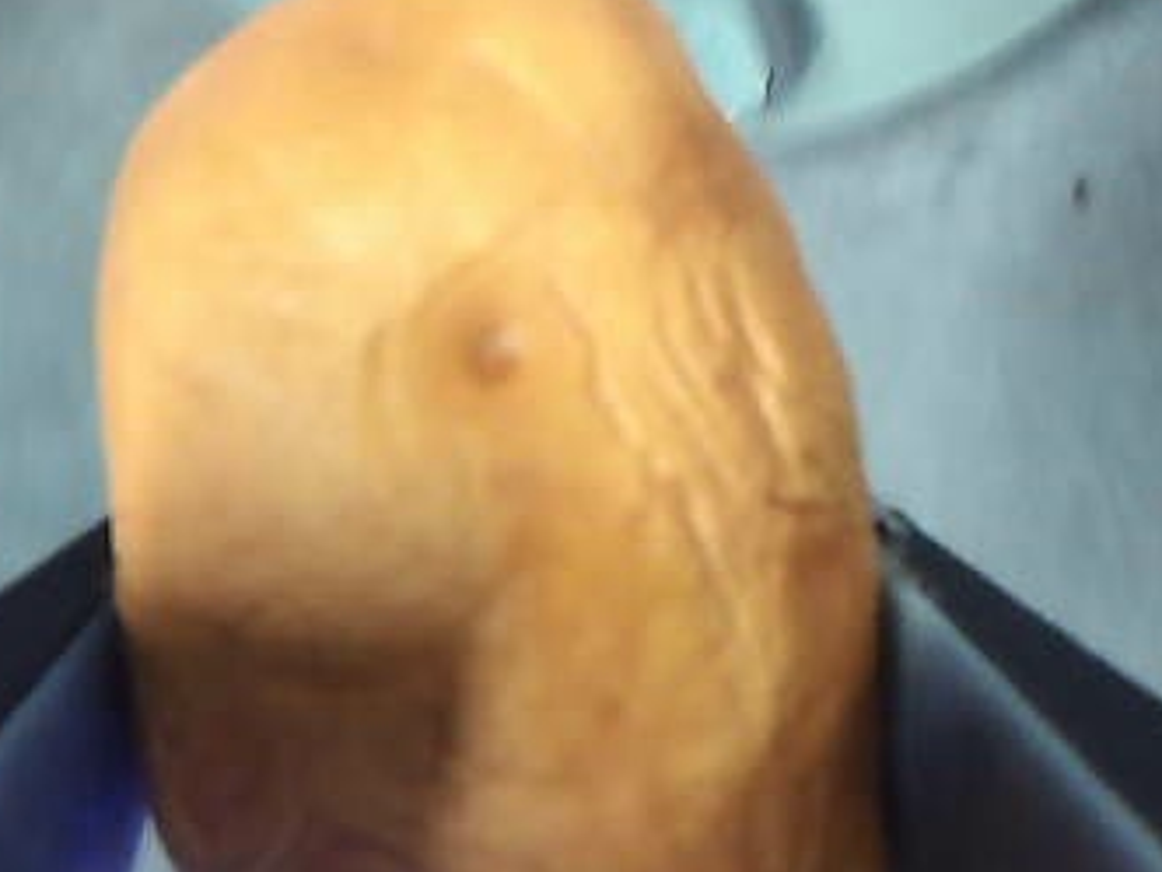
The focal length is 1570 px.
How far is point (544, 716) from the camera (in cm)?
9.2
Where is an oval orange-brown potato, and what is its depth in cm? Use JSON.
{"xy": [495, 541], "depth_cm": 9.3}
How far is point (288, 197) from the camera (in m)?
0.098
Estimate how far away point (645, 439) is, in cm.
9.5
